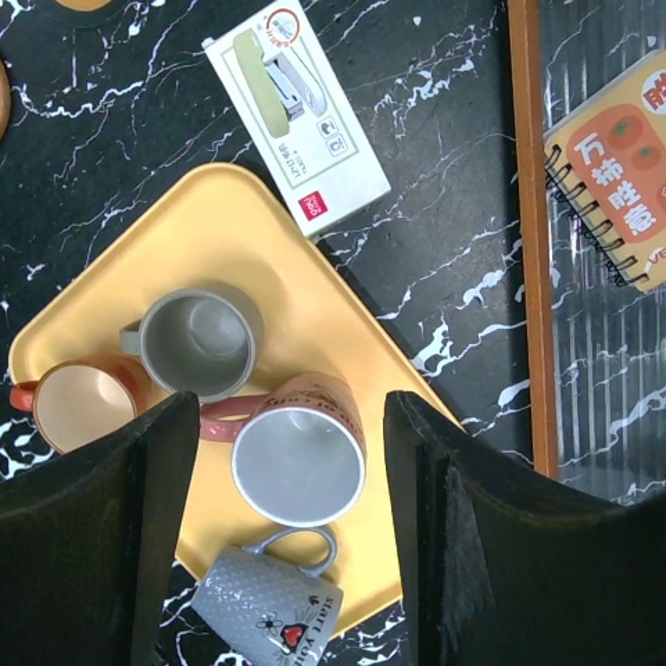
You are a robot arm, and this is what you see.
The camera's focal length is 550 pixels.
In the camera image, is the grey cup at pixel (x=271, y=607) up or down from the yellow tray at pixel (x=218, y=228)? down
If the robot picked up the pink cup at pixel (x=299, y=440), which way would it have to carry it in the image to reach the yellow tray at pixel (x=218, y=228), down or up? up
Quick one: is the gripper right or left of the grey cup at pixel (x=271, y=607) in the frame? right
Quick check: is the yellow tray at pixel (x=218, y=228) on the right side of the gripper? no
